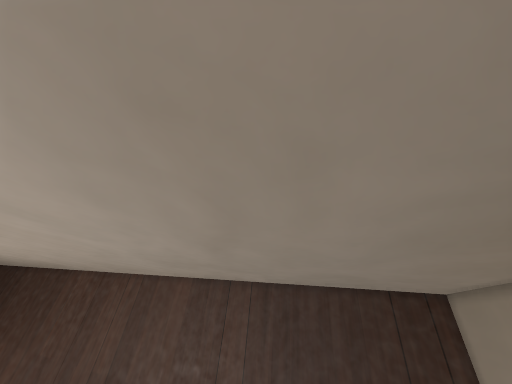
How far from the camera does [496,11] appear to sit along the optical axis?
8.9 centimetres

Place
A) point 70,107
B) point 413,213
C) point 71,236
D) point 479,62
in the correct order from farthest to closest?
point 71,236
point 413,213
point 70,107
point 479,62

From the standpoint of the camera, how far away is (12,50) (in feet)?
0.41

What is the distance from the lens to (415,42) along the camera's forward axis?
10.2 cm

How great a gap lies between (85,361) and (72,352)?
15.2cm

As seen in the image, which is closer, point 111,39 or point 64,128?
point 111,39

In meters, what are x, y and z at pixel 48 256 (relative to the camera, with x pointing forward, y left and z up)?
(1.031, 1.130, -0.351)

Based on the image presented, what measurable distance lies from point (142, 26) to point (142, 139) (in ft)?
0.33

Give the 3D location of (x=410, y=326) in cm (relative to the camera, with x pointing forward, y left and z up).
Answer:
(82.5, -67.4, -58.6)

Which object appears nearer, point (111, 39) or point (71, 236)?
point (111, 39)

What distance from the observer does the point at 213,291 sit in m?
1.17

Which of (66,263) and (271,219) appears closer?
(271,219)

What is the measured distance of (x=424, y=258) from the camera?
0.42 m

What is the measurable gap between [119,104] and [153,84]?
4.1 cm

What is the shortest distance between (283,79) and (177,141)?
113 mm

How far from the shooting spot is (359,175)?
20.0 centimetres

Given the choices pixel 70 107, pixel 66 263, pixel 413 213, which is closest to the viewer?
pixel 70 107

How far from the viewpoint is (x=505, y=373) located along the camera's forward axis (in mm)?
584

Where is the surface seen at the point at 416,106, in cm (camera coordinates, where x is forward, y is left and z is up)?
(13.1, -11.1, 5.9)

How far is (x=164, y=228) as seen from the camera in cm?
41.8

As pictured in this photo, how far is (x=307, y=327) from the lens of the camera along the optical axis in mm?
936

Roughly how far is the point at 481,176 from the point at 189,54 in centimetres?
27.8

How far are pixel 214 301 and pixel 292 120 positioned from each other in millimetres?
1254
